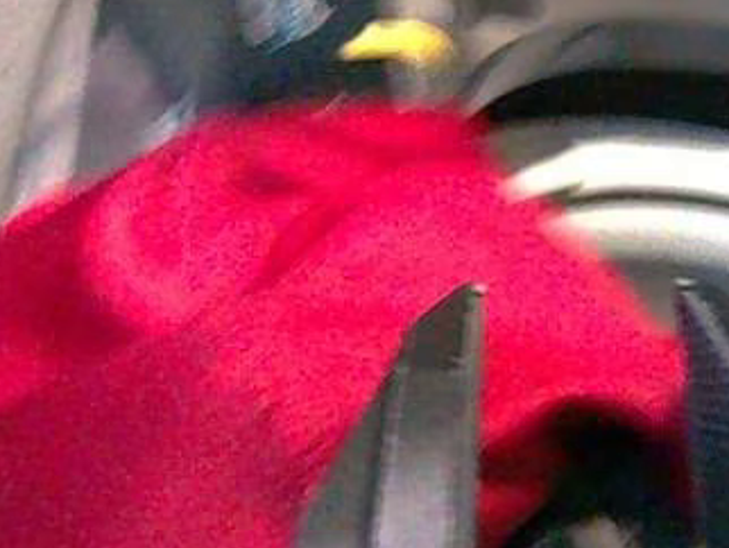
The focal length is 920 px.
How far away from the viewer does the red garment at (x=195, y=338) sit (cm)? A rough figure will do. Leave out the unit.
=> 12
Judging from the image, how far is the point at (x=535, y=7) from the point at (x=569, y=460) (cm)? A rough figure will do. Leave out the unit.
=> 27
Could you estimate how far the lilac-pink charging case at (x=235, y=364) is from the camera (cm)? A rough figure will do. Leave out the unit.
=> No lilac-pink charging case in view
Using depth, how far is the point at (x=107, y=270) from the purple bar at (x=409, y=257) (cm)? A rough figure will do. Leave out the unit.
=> Not in this picture
How far away from the viewer does the point at (x=220, y=469) sit (cm)? A rough figure will do. Leave out the unit.
=> 10
